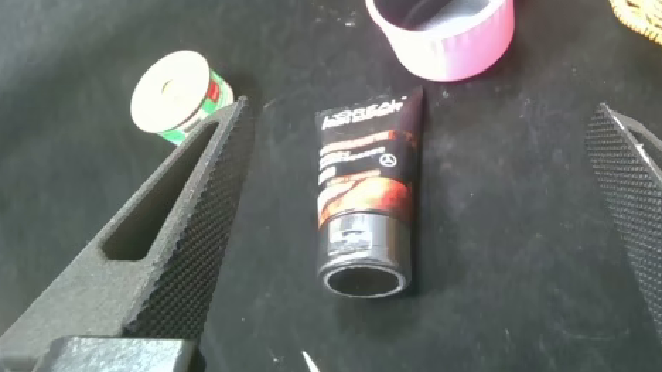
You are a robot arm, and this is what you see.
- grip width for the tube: 5.0 centimetres.
